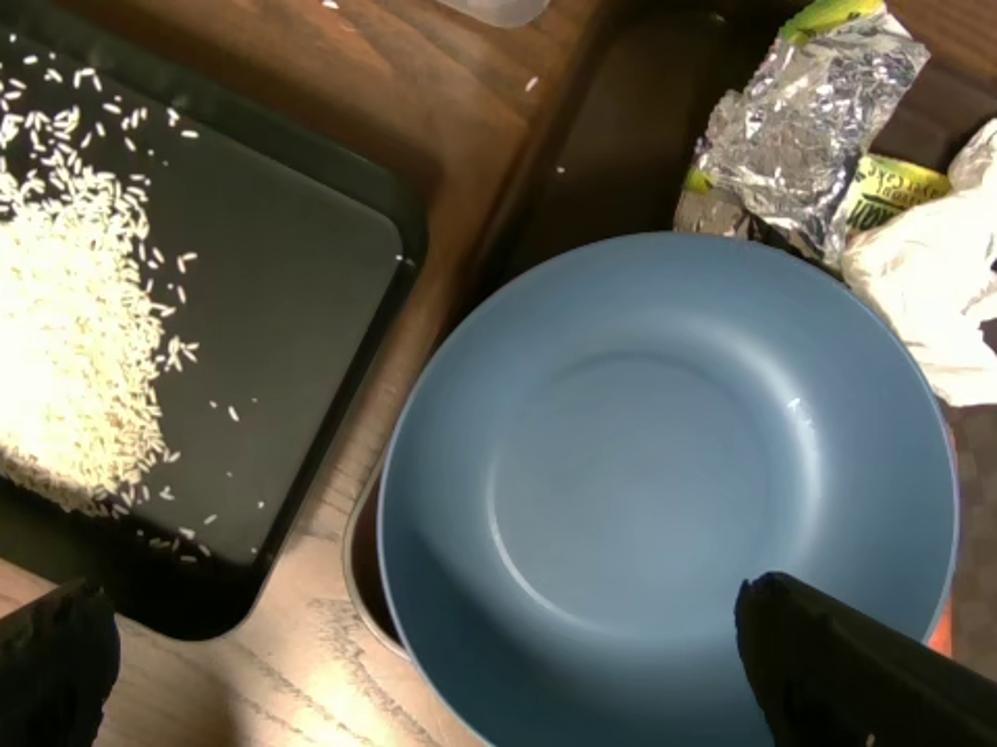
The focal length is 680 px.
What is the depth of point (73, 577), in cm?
25.7
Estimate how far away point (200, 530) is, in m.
0.281
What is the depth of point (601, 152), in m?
0.271
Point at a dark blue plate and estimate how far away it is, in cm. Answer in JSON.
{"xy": [674, 436], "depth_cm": 27.7}
